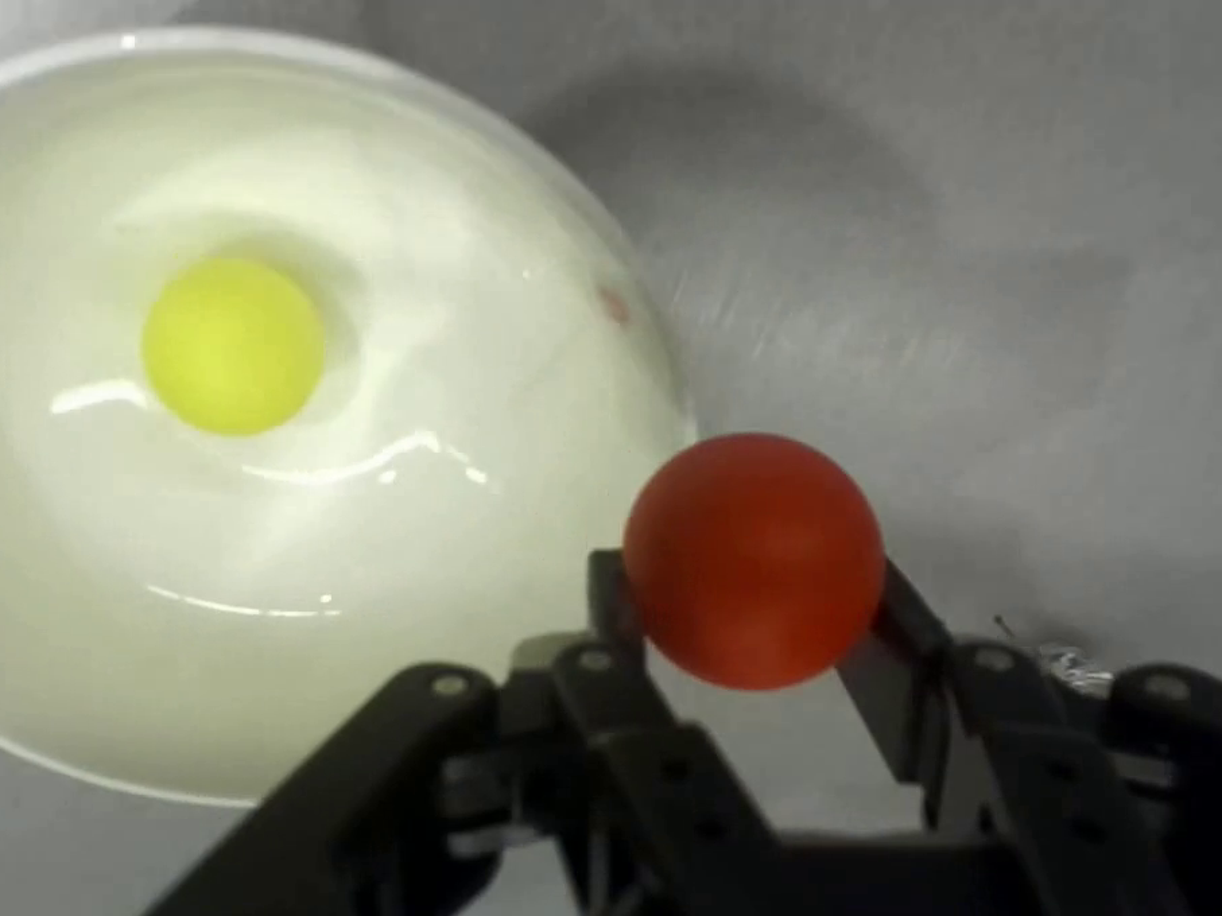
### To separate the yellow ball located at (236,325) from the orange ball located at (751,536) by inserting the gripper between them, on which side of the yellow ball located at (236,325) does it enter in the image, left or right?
right

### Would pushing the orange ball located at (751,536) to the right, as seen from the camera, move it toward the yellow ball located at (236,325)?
no

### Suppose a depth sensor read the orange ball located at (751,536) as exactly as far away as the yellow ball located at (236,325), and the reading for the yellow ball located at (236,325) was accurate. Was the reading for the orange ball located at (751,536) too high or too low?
too high

